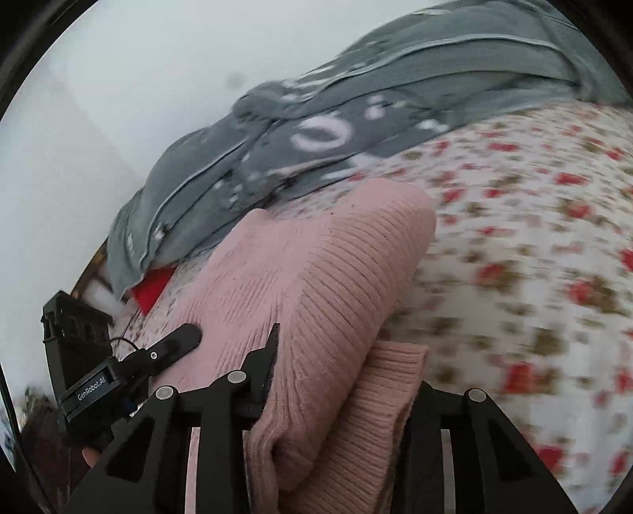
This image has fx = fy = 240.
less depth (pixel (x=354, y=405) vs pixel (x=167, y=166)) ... pixel (x=354, y=405)
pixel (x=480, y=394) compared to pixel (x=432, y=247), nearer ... pixel (x=480, y=394)
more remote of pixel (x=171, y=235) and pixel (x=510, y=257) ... pixel (x=171, y=235)
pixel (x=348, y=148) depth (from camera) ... 343 millimetres
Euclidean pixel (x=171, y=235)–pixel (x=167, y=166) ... 192 millimetres
